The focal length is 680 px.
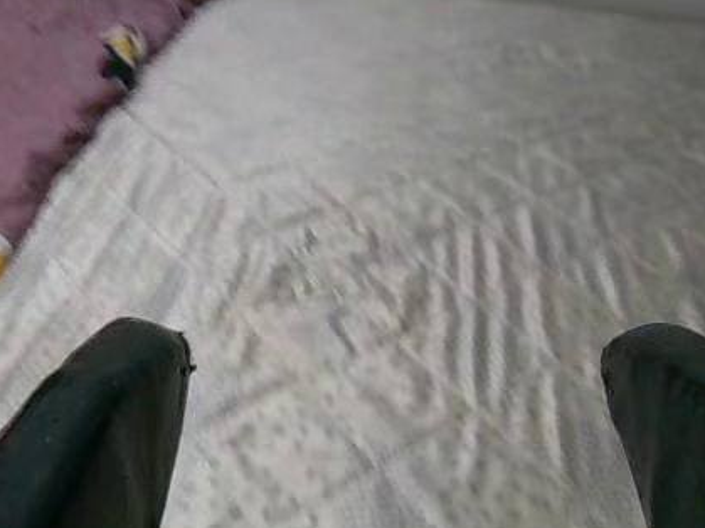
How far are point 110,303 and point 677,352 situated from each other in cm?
55.8

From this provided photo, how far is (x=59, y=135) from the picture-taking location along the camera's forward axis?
760 mm

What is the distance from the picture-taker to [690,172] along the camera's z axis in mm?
855

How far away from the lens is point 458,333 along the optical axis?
0.591m

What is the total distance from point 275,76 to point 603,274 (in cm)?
53.6

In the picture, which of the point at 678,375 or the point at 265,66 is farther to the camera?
the point at 265,66

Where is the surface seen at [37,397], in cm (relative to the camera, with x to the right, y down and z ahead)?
(-3.3, 1.4, 7.2)

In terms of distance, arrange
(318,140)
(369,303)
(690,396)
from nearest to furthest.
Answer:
(690,396) < (369,303) < (318,140)

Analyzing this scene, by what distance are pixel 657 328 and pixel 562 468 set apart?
42.6cm

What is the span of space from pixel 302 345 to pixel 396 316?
0.090 metres

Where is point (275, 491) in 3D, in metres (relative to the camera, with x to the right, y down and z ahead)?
(-0.052, 0.154, 0.454)

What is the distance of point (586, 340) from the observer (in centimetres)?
59.7

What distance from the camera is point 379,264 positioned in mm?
657

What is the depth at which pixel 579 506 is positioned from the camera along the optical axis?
18.22 inches

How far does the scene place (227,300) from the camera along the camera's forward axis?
60.1 cm

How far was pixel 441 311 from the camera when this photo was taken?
0.611m

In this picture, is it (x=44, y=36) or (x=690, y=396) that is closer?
(x=690, y=396)

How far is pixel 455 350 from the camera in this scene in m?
0.573

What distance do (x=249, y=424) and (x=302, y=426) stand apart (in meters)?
0.038

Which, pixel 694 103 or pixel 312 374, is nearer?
pixel 312 374

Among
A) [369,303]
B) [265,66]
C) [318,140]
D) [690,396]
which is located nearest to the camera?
[690,396]

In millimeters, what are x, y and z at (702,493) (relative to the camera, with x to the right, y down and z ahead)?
(40, 26, 77)

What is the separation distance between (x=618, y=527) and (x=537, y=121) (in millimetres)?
601
